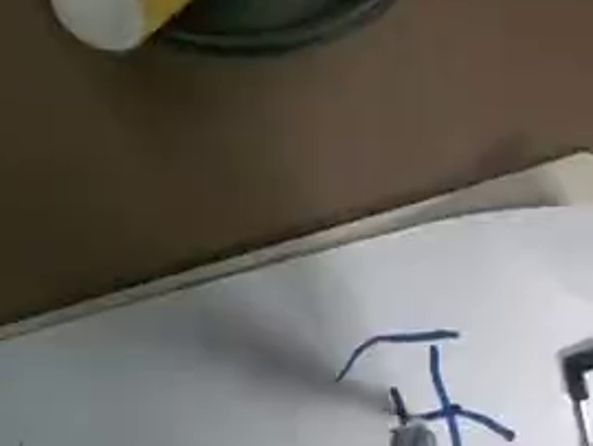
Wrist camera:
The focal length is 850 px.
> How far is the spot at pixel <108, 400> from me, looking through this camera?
10.6 in.
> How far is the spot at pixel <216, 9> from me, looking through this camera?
9.9 in.
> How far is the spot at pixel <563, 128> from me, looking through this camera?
10.4 in.
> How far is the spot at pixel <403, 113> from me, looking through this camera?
10.3 in.
